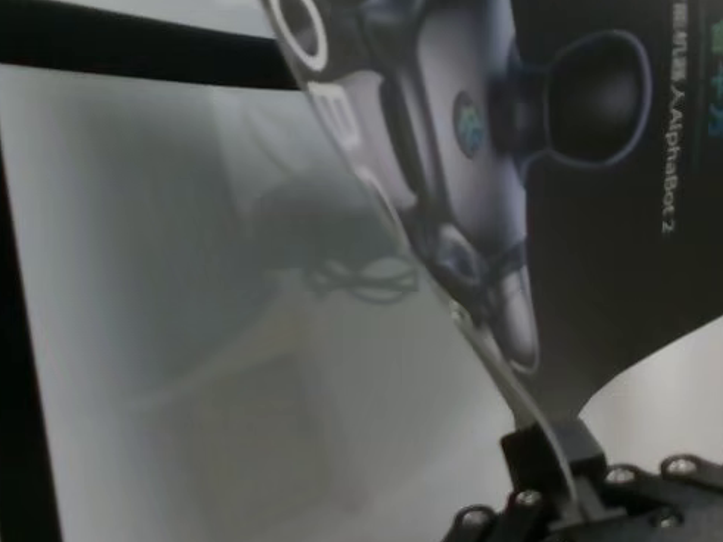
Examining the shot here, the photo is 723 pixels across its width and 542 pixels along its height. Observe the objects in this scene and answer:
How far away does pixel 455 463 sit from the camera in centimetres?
37.6

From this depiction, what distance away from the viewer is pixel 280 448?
0.861 ft

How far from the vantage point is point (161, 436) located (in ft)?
0.715

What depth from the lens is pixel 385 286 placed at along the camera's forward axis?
0.326 m

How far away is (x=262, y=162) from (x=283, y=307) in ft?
0.143

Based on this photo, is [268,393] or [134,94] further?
[268,393]

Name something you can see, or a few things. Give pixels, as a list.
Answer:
- poster (597, 105)

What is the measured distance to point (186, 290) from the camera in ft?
0.750

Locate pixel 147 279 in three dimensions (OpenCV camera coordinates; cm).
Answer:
(-5.2, 0.2, 21.6)

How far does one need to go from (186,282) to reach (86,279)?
0.034 m

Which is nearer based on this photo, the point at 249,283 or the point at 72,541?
the point at 72,541

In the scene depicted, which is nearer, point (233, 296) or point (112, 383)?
point (112, 383)

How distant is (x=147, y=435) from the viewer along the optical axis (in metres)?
0.214

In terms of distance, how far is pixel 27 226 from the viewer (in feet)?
0.610

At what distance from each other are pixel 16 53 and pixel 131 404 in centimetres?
8.3

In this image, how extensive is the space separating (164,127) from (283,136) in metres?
0.053

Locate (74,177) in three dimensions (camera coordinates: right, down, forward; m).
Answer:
(-0.064, -0.021, 0.198)

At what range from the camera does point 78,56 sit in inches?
7.89
